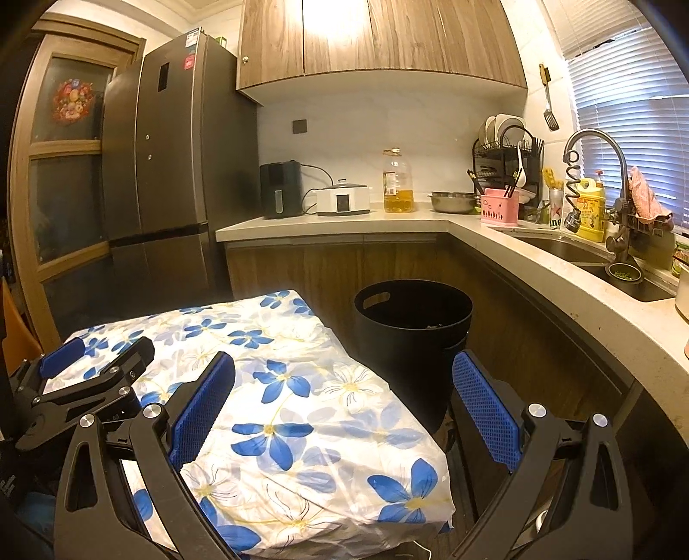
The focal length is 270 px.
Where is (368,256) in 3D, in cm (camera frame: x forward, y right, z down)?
(105.1, 10.4, -10.2)

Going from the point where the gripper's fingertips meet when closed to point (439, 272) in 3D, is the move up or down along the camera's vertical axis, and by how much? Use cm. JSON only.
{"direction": "up", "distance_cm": 7.3}

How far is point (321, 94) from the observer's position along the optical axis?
4.179 ft

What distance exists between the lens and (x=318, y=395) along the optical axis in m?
0.35

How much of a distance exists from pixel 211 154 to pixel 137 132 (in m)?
0.43

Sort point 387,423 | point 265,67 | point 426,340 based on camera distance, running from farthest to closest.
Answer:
point 265,67
point 426,340
point 387,423

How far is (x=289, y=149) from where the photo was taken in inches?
56.86

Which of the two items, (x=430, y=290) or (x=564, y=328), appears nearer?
(x=564, y=328)

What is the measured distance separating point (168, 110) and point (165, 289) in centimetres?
81.8

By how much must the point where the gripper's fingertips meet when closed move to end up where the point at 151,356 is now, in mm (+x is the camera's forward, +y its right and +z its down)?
(11, -129, 13)

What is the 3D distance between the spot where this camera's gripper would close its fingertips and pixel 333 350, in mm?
329

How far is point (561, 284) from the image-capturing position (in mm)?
301

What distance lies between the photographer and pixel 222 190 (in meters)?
1.10

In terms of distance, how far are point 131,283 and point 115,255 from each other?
196 mm

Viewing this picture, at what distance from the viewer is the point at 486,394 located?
84 millimetres

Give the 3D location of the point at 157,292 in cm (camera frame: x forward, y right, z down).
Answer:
(106.6, -89.7, 5.2)

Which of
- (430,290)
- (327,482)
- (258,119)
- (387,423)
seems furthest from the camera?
(258,119)

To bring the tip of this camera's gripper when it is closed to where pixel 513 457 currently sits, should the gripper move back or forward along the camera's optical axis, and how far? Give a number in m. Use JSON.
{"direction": "back", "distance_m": 0.071}

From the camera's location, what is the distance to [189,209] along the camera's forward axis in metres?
0.92

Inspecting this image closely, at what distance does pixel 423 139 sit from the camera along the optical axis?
4.435 ft

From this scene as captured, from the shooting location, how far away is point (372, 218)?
1.03 meters

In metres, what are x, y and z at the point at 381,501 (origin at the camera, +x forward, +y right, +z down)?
(0.210, 0.041, 0.233)

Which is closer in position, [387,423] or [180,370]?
[387,423]

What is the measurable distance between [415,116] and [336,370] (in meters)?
1.49

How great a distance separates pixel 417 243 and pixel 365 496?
0.93m

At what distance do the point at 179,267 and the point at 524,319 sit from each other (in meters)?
1.23

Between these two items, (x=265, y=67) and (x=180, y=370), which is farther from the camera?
(x=265, y=67)
